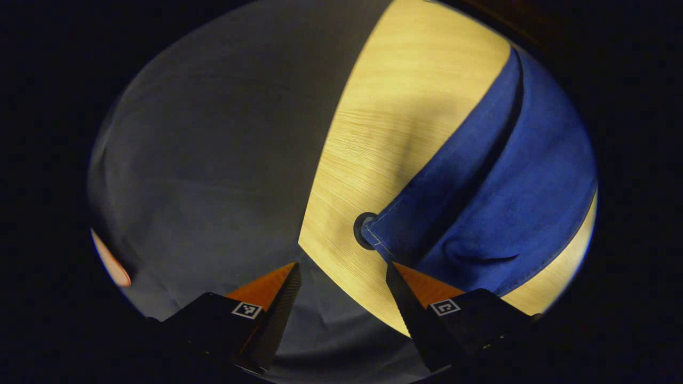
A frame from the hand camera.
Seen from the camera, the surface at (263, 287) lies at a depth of 3.8 inches.
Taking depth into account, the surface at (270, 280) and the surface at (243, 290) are 1.0 inches apart.
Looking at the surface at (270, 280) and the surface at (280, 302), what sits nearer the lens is the surface at (280, 302).
